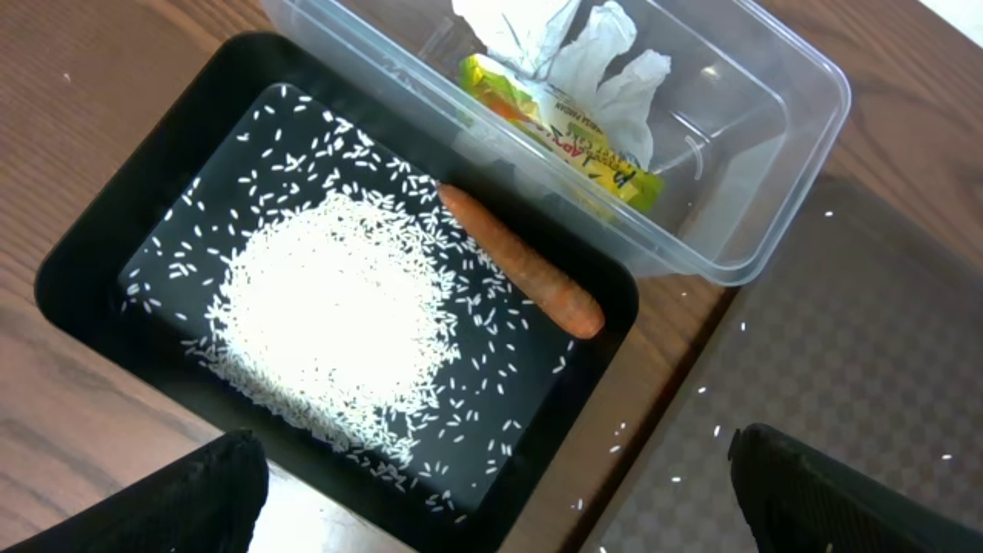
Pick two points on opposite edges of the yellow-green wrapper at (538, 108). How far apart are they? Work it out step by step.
Physical span ~ 12.7 cm
Edge pixels: (465, 58), (660, 193)
Span in the image = sqrt((660 - 465)**2 + (193 - 58)**2) = 237 px
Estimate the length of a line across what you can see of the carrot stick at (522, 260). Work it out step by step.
Physical span ~ 12.8 cm
Edge pixels: (442, 184), (596, 331)
Span in the image = sqrt((596 - 442)**2 + (331 - 184)**2) = 213 px
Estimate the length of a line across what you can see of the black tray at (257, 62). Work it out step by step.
Physical span ~ 27.9 cm
Edge pixels: (131, 157), (567, 428)
Span in the image = sqrt((567 - 131)**2 + (428 - 157)**2) = 513 px
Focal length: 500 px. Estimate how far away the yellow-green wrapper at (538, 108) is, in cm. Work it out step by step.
Depth = focal length * physical span / span in the image = 500 * 12.7 / 237 = 26.8 cm
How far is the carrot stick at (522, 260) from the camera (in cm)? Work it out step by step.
Depth = focal length * physical span / span in the image = 500 * 12.8 / 213 = 30.0 cm
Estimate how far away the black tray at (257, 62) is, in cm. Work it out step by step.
Depth = focal length * physical span / span in the image = 500 * 27.9 / 513 = 27.2 cm
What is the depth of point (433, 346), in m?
0.302
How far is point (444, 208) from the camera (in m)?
0.311
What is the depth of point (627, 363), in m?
0.321
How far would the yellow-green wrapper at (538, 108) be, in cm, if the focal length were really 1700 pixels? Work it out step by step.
Depth = focal length * physical span / span in the image = 1700 * 12.7 / 237 = 91.1 cm
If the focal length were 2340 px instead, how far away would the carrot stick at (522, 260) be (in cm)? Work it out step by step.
Depth = focal length * physical span / span in the image = 2340 * 12.8 / 213 = 140.6 cm
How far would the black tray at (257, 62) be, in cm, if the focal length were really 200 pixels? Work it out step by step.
Depth = focal length * physical span / span in the image = 200 * 27.9 / 513 = 10.9 cm
